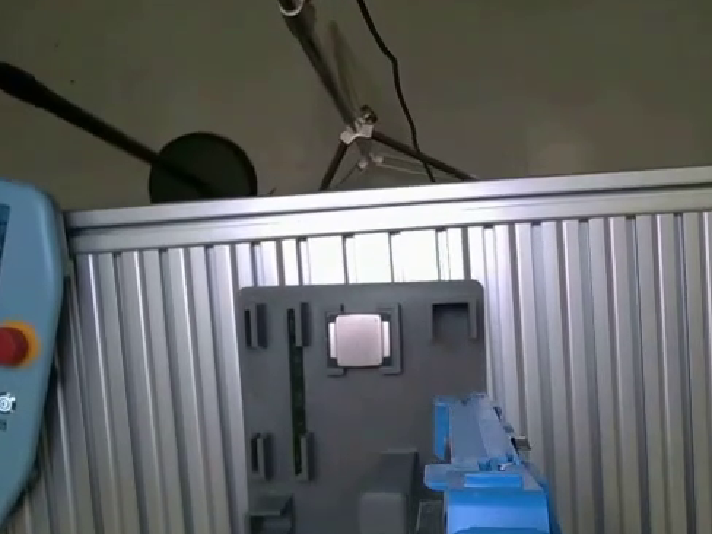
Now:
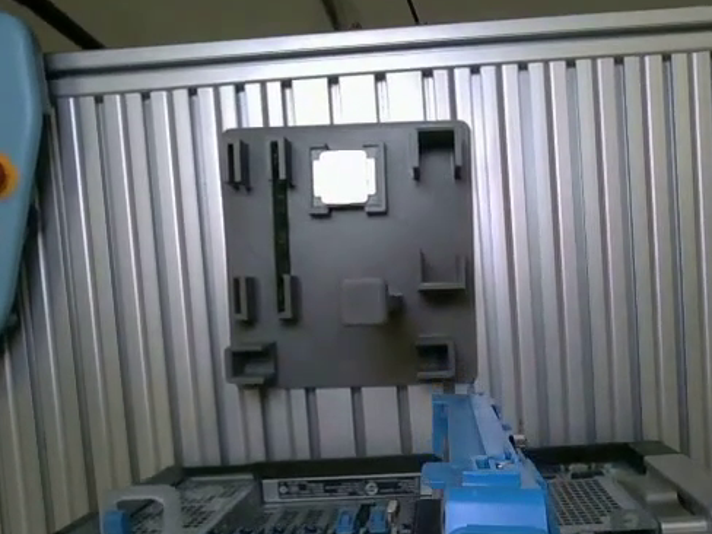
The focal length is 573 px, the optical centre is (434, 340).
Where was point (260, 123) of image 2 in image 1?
[276, 281]
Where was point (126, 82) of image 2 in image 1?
[143, 239]
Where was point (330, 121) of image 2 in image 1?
[345, 280]
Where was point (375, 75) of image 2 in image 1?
[389, 232]
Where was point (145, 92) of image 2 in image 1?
[162, 249]
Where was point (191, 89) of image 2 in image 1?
[208, 246]
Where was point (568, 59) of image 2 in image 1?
[581, 217]
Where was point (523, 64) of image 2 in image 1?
[535, 222]
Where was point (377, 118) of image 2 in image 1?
[391, 277]
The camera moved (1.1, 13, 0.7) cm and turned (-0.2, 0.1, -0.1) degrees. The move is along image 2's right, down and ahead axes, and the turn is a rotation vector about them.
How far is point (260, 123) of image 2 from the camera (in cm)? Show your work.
Match in image 1: (276, 281)
Lens distortion: small
With the camera's turn undone = (276, 281) rotated by (0.2, -0.1, 0.1) degrees = (275, 279)
Shift in y = 279 - 123 = 156 px
Pixels from centre = 279 - 340 = -61 px
Depth = (focal length · move down - pixels from centre · move ahead) / shift = (573 · 13 - (-61) · 0.7) / 156 = (7449 - (-42.7)) / 156 = 7491.7 / 156 = 48.0 cm
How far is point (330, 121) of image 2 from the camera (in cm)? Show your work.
Match in image 1: (345, 280)
Lens distortion: small
With the camera's turn undone = (345, 280) rotated by (0.2, -0.1, 0.1) degrees = (344, 278)
Shift in y = 278 - 121 = 157 px
Pixels from centre = 278 - 340 = -62 px
Depth = (focal length · move down - pixels from centre · move ahead) / shift = (573 · 13 - (-62) · 0.7) / 157 = (7449 - (-43.4)) / 157 = 7492.4 / 157 = 47.7 cm
